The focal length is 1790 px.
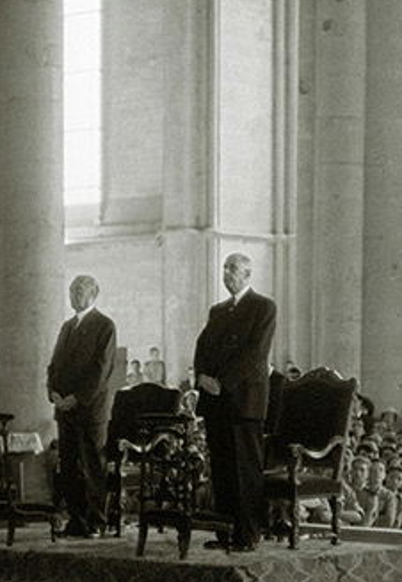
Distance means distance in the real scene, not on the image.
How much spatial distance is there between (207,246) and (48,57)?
10.3m

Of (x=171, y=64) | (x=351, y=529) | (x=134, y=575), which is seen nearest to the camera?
(x=134, y=575)

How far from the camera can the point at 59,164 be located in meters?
14.8

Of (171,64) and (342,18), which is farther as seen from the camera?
(171,64)

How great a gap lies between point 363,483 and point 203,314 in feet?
38.1

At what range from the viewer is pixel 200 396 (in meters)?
10.3

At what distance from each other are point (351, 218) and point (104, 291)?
10543 millimetres

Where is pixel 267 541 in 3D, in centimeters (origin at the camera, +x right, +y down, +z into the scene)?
(41, 153, 1086)

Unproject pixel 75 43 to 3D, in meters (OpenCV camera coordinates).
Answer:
(-1.96, -3.86, 27.94)

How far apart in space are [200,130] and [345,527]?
1290cm

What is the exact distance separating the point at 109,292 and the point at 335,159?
10.5 metres

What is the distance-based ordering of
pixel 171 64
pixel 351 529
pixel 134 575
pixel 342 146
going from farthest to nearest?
1. pixel 171 64
2. pixel 342 146
3. pixel 351 529
4. pixel 134 575

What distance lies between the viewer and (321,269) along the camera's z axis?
1638 centimetres

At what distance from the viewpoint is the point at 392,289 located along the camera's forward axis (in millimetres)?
16317

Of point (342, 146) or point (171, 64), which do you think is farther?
point (171, 64)

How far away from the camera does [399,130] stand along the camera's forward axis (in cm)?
1632

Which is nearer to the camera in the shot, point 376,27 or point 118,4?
point 376,27

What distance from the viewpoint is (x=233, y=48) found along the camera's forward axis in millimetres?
25454

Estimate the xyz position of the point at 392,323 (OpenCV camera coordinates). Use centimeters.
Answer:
(174, 29, 1627)

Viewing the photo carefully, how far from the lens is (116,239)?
2648 centimetres

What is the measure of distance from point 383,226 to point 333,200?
53 cm

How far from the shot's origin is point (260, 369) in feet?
33.4

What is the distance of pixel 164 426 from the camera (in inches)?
406
